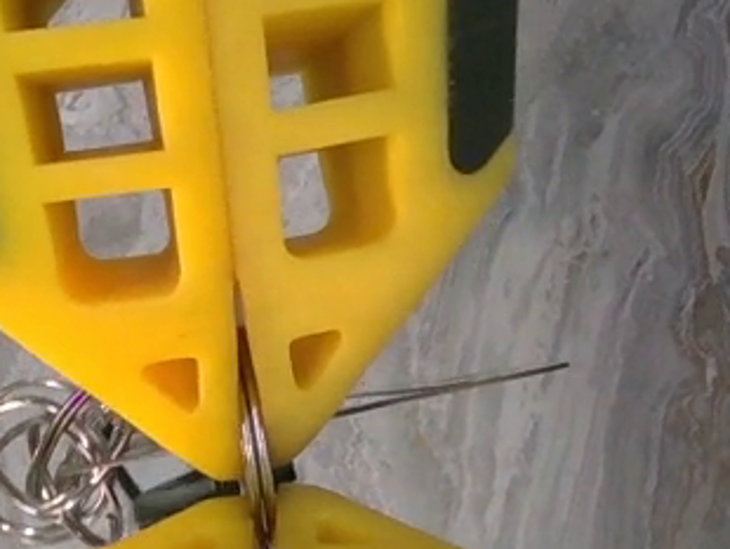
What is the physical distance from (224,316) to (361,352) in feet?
0.05

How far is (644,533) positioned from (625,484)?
0.047 ft

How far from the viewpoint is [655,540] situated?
278 mm

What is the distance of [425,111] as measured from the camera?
0.08m

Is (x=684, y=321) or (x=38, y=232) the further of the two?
(x=684, y=321)

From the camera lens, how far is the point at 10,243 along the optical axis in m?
0.07

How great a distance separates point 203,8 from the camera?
69 millimetres

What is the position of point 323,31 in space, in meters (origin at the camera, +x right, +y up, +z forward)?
(-0.004, 0.021, 0.079)

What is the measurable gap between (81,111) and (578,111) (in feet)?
0.50

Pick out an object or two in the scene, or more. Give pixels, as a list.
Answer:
- keyring [255,453]

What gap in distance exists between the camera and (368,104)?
7.8cm

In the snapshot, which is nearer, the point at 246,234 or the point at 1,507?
the point at 246,234

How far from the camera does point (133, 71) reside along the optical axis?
72 mm

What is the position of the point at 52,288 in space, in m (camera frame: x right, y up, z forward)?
(-0.027, -0.001, 0.076)

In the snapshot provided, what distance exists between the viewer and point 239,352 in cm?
8.5

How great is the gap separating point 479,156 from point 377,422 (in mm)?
191

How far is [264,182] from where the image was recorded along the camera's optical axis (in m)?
0.08

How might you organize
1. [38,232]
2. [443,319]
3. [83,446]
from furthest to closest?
[443,319]
[83,446]
[38,232]
